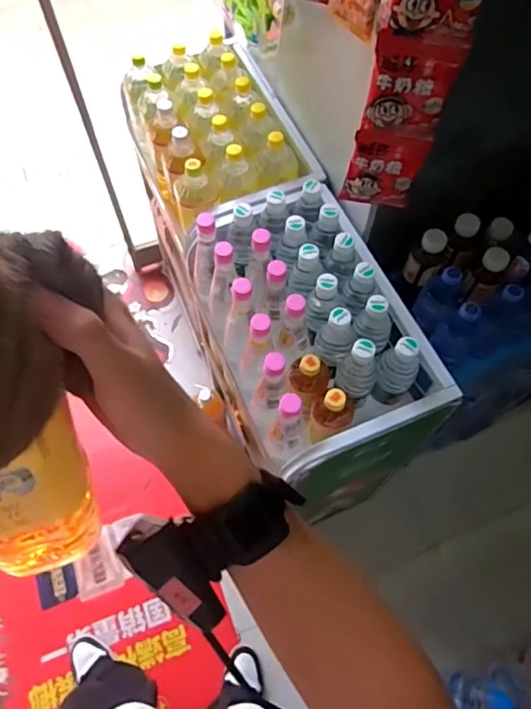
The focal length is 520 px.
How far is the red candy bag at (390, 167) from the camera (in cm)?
77.1
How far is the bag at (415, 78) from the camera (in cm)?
65.1
